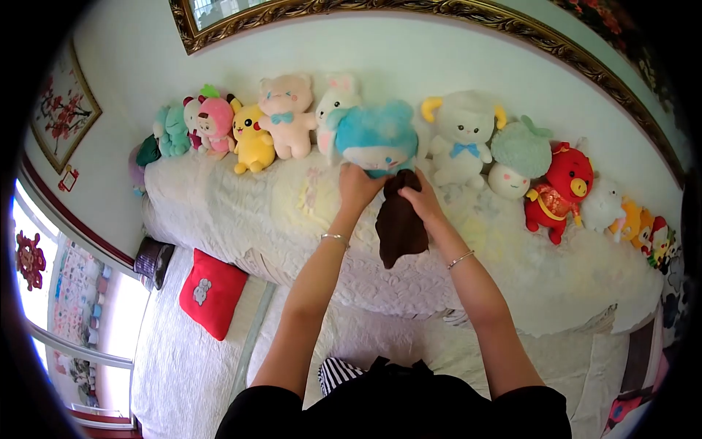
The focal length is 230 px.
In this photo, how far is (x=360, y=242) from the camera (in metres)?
0.589

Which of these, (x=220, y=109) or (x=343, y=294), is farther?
(x=343, y=294)

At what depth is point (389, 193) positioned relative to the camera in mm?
449

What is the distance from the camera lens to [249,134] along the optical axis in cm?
57.6

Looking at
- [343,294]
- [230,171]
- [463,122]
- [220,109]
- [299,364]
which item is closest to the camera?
[299,364]

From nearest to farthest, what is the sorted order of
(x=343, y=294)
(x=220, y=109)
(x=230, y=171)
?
1. (x=220, y=109)
2. (x=230, y=171)
3. (x=343, y=294)

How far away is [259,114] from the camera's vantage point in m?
0.551

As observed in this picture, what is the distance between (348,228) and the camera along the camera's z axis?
42.5 cm

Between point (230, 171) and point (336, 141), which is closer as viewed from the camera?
point (336, 141)

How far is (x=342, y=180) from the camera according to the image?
460 millimetres

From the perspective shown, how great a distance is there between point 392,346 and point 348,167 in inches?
29.08

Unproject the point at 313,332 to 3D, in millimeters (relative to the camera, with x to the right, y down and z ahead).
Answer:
(-73, 178, 337)

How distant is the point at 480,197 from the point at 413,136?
289mm

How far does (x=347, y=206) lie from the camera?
1.410ft

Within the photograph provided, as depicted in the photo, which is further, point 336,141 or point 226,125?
point 226,125

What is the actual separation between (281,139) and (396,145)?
36.2 cm

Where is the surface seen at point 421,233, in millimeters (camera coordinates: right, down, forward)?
(133, 17, 456)

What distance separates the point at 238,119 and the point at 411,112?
1.715ft

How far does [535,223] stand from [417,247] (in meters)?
0.397

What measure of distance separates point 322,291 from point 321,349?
25.64 inches

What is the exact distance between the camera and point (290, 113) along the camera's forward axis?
19.86 inches

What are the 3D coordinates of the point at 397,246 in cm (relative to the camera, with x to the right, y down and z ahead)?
(8.3, 4.5, 45.9)

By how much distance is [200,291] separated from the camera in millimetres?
862
